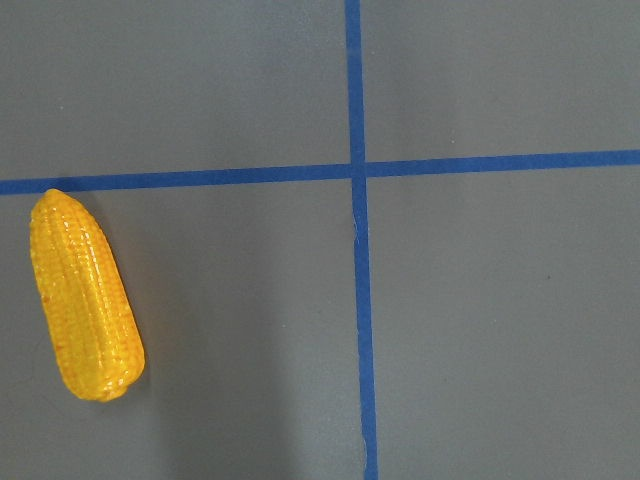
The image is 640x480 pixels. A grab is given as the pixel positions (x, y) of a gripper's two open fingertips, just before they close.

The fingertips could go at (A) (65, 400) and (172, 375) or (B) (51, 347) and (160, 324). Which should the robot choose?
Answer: B

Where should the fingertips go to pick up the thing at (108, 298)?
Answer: [[31, 307], [157, 279]]

